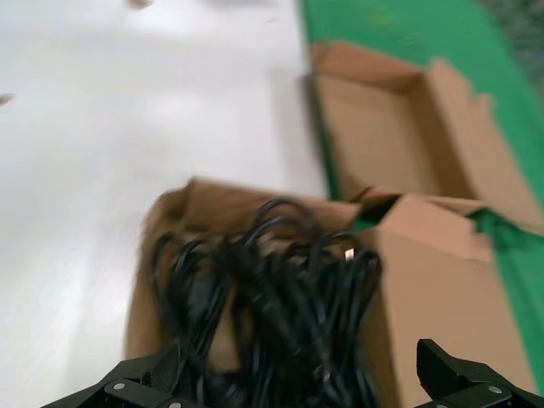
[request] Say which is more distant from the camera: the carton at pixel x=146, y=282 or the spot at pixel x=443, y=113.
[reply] The spot at pixel x=443, y=113.
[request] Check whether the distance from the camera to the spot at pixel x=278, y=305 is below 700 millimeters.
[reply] Yes.
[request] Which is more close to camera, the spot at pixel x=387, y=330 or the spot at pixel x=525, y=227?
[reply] The spot at pixel x=387, y=330.
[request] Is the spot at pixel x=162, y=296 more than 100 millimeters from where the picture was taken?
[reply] Yes.
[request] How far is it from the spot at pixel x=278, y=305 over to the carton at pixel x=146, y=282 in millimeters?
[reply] About 104 millimeters.
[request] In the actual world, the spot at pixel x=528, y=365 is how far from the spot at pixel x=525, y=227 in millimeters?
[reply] About 180 millimeters.
